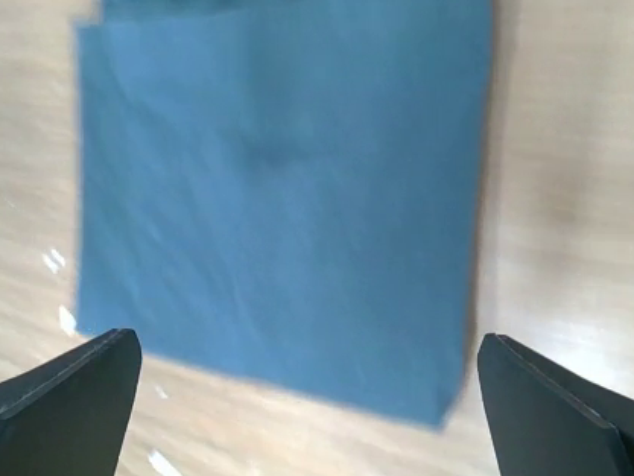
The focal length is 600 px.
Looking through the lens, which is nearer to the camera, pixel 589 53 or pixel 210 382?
pixel 589 53

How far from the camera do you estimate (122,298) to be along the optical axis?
0.361m

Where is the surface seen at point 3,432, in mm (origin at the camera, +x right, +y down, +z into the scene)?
(-45, 28, 84)

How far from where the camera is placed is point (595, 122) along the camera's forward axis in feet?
0.792

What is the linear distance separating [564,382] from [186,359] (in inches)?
10.44

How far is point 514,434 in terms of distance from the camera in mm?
121

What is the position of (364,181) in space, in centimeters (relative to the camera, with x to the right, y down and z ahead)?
(2.0, -2.4, 25.8)

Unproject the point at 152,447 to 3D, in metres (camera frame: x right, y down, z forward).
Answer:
(-0.109, 0.139, 0.386)

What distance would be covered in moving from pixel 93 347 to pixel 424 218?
0.162 meters

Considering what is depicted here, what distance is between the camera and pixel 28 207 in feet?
1.374

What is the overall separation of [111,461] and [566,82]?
0.218 meters

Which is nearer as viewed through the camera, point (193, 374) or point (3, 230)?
point (193, 374)

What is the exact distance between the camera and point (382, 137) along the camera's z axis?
0.253m

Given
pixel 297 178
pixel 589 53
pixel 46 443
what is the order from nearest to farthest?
pixel 46 443
pixel 589 53
pixel 297 178

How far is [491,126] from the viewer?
26.1cm

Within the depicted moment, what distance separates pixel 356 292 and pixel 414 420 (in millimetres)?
67

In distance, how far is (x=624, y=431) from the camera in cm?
8.3

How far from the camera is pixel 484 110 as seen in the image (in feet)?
0.801

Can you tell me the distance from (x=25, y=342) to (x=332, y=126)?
31.3cm

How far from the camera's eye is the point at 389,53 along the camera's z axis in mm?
249

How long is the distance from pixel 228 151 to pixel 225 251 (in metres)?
0.051

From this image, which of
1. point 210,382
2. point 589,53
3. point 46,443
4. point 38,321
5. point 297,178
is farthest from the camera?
point 38,321

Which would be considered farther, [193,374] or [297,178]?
[193,374]
